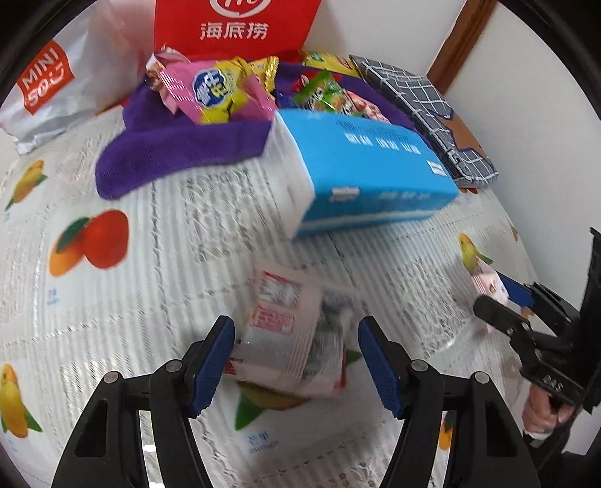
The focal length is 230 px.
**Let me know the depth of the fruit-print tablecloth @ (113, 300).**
110 millimeters

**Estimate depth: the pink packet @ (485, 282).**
126 millimeters

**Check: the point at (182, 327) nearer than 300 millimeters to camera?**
yes

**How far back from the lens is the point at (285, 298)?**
121 millimeters

